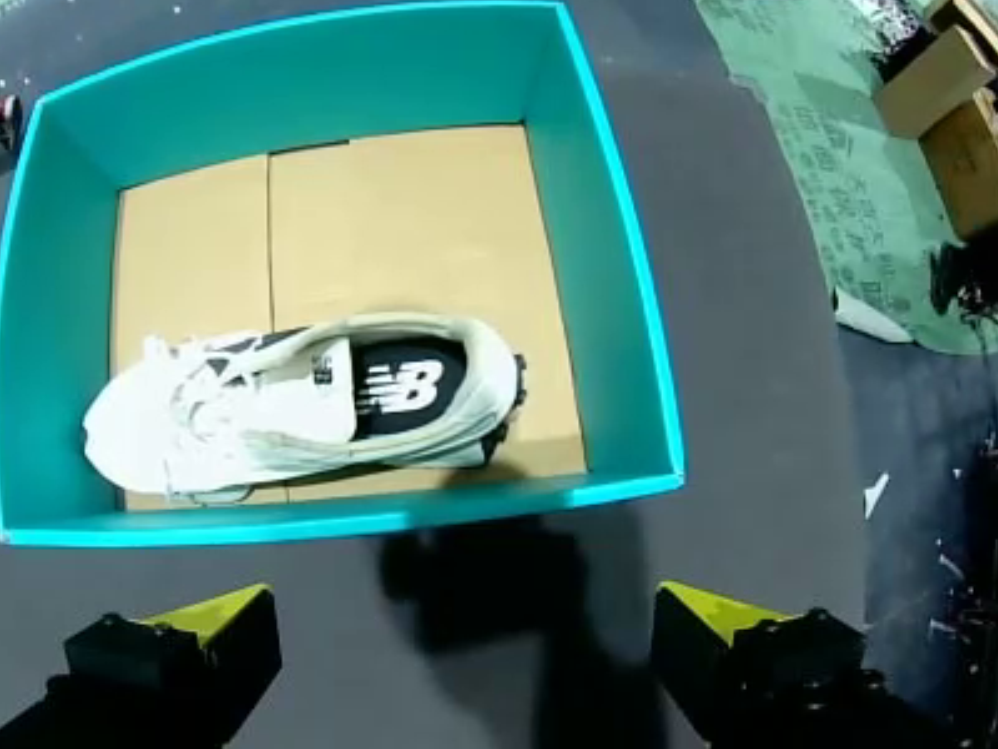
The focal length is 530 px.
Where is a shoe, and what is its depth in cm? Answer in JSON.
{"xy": [303, 405], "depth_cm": 26.9}
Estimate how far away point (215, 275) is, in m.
0.361
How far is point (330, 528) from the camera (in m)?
0.216
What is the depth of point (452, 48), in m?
0.297
